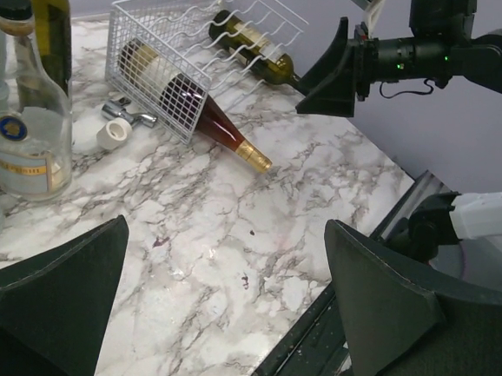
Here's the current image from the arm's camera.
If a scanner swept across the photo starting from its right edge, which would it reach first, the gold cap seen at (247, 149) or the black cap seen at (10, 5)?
the gold cap
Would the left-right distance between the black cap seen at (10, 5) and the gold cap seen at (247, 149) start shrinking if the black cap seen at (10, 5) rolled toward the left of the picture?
no
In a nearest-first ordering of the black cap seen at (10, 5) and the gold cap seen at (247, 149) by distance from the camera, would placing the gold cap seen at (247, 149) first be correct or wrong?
wrong
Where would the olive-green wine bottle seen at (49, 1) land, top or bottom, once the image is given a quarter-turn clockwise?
top
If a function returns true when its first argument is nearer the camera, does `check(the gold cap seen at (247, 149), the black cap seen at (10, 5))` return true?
no
